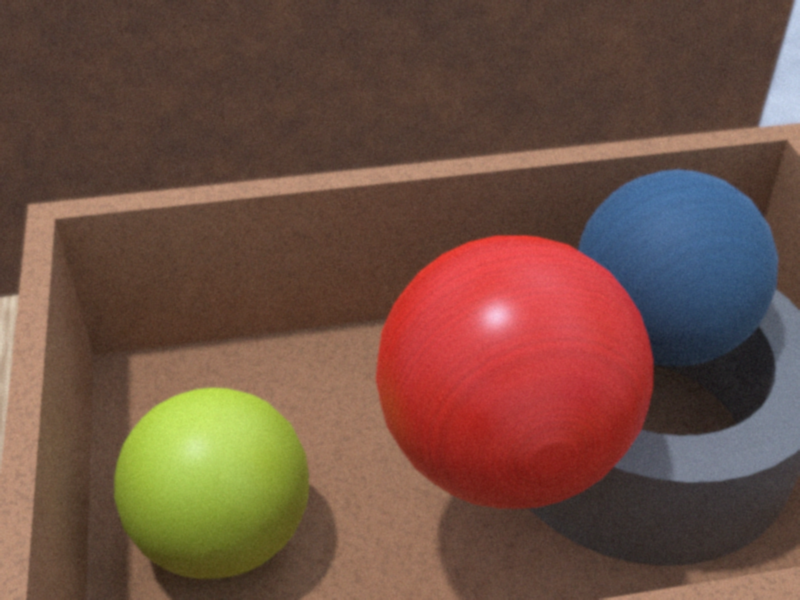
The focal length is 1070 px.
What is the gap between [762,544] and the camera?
37.3 cm

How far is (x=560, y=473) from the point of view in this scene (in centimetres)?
29.2

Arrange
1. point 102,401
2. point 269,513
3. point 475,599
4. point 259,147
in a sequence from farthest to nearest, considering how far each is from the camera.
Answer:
point 259,147 → point 102,401 → point 475,599 → point 269,513

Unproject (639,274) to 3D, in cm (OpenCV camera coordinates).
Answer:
(7.6, -0.8, 34.0)

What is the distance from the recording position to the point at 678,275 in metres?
0.335

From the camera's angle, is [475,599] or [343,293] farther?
[343,293]

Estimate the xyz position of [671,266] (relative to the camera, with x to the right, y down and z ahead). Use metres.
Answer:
(0.085, -0.010, 0.336)

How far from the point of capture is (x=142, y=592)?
0.359 metres

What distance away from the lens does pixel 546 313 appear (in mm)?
282

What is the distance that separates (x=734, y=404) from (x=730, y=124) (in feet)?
1.963

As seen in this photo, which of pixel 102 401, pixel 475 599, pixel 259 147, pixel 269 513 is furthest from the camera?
pixel 259 147

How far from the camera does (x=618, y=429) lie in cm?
29.2

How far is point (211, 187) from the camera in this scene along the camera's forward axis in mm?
398

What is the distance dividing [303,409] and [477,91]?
50.8 centimetres

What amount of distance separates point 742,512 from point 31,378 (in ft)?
0.758

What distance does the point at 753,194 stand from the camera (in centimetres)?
43.9

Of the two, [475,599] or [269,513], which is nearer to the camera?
[269,513]

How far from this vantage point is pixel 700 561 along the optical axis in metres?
0.367

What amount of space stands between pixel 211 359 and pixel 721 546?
0.678ft

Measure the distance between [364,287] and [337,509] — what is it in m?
0.096

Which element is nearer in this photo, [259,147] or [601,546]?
[601,546]

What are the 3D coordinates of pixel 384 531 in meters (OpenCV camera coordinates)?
(-0.005, 0.081, 0.376)

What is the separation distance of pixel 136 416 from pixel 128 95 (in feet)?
1.461
